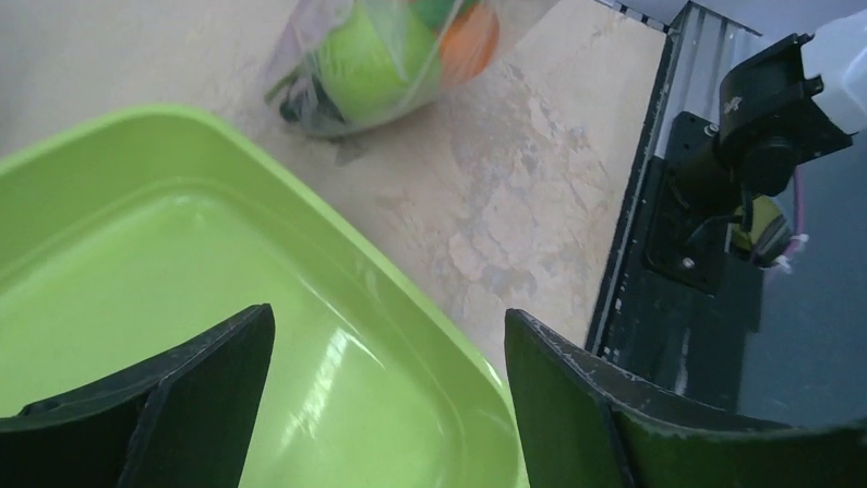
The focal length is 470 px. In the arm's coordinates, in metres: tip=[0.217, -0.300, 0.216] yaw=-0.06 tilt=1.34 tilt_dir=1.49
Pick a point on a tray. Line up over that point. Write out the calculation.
Tray: at (140, 227)
Where the gripper would land: (365, 414)
Error right in the image ≈ -0.177 m
Error up in the image ≈ 0.127 m
Image right, in the arm's axes = (cos(yaw), sin(yaw)) = (cos(-0.06), sin(-0.06)) = (0.998, -0.060)
Image up, in the arm's axes = (-sin(yaw), cos(yaw)) = (0.060, 0.998)
Move = error right × image right + error up × image up = -0.177 × (0.998, -0.060) + 0.127 × (0.060, 0.998) = (-0.169, 0.137) m
Goal = tip + move = (0.217, -0.300) + (-0.169, 0.137) = (0.048, -0.163) m
Distance to move = √((-0.169)² + 0.137²) = 0.218 m
Lined up before moving (within 0.02 m)? 0.218 ≥ 0.02, so no
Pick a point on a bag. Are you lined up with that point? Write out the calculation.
Bag: at (389, 37)
Where the gripper would land: (365, 414)
Error right in the image ≈ 0.000 m
Error up in the image ≈ 0.205 m
Image right, in the arm's axes = (cos(yaw), sin(yaw)) = (cos(-0.06), sin(-0.06)) = (0.998, -0.060)
Image up, in the arm's axes = (-sin(yaw), cos(yaw)) = (0.060, 0.998)
Move = error right × image right + error up × image up = 0.000 × (0.998, -0.060) + 0.205 × (0.060, 0.998) = (0.012, 0.205) m
Goal = tip + move = (0.217, -0.300) + (0.012, 0.205) = (0.229, -0.095) m
Distance to move = √(0.012² + 0.205²) = 0.205 m
Lined up (within 0.02 m)? 0.205 ≥ 0.02, so no
